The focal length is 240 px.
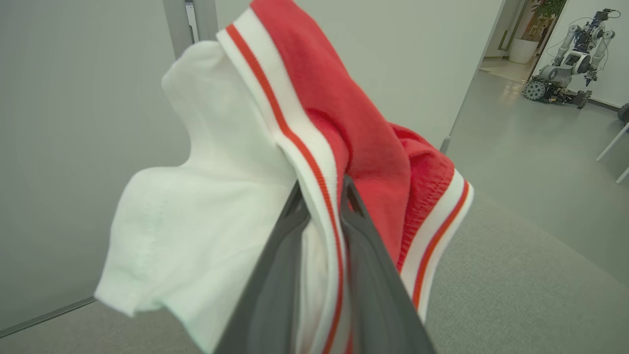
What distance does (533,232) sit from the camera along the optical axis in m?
0.483

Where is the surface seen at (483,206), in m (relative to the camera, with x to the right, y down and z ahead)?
(0.386, 0.085, 0.537)

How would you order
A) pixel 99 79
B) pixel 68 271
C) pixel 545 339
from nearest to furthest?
pixel 545 339 < pixel 99 79 < pixel 68 271

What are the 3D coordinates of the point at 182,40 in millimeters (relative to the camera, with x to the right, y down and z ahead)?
(-231, -227, 415)

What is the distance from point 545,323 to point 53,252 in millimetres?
892

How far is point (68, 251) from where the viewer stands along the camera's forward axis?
1.600 ft

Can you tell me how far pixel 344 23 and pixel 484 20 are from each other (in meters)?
0.559

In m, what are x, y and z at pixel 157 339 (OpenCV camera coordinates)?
(-0.181, 0.199, 0.268)

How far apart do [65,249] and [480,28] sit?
4.271 feet

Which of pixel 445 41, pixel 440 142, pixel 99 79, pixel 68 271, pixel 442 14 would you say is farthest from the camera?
pixel 440 142

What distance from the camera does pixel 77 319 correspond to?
0.916 ft

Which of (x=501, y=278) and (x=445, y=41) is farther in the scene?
(x=445, y=41)

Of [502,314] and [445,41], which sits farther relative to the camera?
[445,41]

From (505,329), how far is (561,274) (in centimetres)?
20.3

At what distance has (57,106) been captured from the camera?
36.7cm

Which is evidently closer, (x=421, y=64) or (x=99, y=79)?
(x=99, y=79)

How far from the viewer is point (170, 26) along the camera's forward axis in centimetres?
39.5

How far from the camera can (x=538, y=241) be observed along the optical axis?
46.2cm

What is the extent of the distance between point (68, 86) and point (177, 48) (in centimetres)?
18.0

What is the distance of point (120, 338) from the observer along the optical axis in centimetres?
26.6

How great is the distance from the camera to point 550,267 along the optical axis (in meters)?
0.411

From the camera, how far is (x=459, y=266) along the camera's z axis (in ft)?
1.281

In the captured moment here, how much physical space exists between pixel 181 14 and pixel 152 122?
20.0cm
